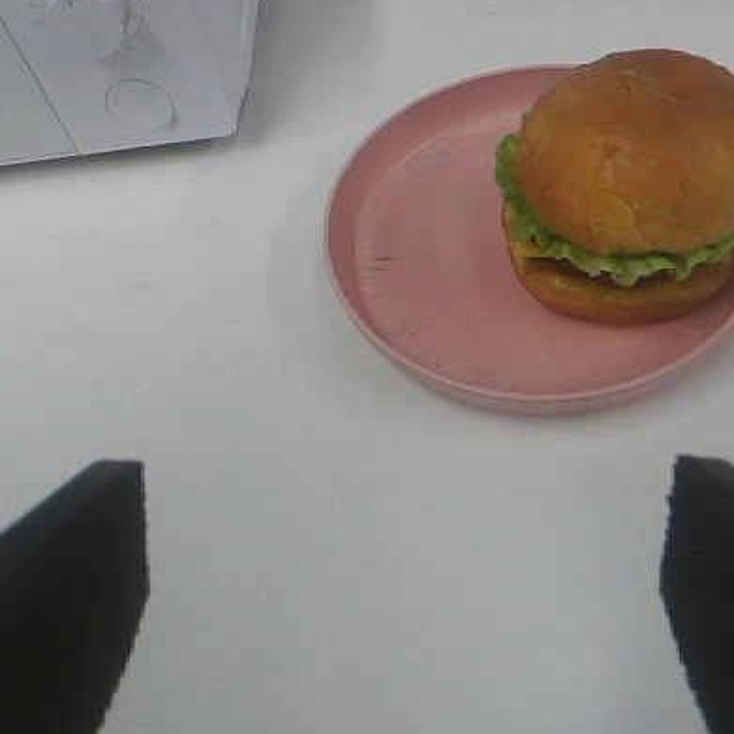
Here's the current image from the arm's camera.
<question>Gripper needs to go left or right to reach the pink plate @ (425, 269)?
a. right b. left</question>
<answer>a</answer>
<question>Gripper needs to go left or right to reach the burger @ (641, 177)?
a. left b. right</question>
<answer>b</answer>
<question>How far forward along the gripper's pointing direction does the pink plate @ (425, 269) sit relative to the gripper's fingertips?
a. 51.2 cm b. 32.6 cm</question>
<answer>b</answer>
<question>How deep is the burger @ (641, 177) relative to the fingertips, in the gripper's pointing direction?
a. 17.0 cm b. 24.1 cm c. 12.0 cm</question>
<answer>b</answer>
